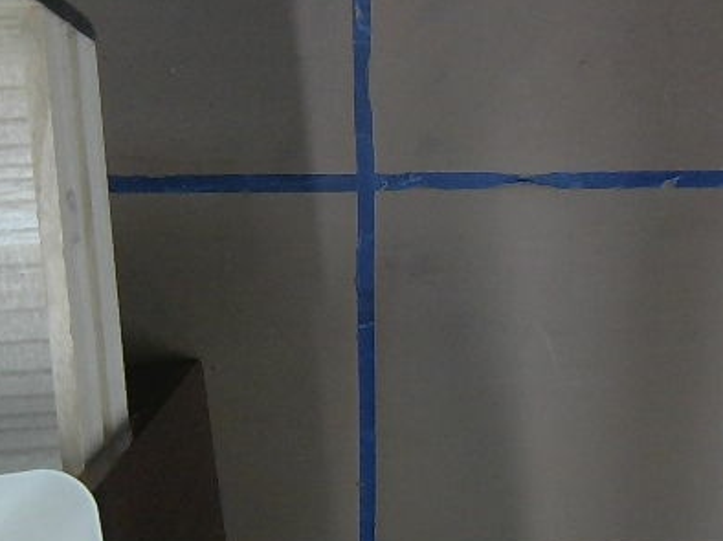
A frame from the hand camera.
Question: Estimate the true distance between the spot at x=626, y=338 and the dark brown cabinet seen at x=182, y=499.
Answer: 27.5 centimetres

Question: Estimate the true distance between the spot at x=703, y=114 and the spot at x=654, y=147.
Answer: 3.4 centimetres

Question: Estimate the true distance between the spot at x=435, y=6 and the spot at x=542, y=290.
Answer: 17.4 centimetres

